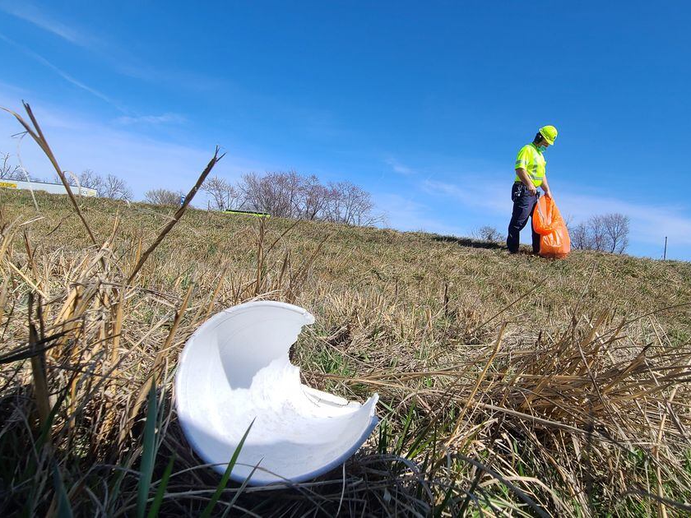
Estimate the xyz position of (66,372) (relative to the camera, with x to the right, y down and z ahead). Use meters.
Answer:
(-0.63, 0.26, 1.03)

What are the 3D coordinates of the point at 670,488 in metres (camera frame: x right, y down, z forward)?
(0.84, 0.59, 1.06)

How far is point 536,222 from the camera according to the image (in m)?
6.90

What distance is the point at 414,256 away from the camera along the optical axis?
5.83m

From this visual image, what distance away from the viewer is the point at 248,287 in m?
1.89

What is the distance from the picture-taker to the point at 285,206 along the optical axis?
1350 inches

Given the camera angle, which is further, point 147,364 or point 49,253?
point 49,253

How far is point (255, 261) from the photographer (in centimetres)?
397

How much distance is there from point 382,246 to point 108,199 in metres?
5.97

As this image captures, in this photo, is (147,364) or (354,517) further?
(147,364)

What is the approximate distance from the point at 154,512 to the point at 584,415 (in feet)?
3.56

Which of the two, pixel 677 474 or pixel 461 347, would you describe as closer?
pixel 677 474

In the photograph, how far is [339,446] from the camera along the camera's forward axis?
108 cm

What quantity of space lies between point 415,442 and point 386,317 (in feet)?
3.62

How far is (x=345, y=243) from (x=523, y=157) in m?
3.41

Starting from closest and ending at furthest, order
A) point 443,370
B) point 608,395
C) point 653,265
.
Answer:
point 608,395
point 443,370
point 653,265

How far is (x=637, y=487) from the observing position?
1.05 metres

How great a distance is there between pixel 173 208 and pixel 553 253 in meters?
6.87

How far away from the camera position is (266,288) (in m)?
1.94

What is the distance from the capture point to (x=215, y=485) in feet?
3.36

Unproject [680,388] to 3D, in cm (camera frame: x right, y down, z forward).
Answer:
(110, 43, 135)

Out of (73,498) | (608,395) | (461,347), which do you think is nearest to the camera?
(73,498)

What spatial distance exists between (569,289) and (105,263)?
4.38 m
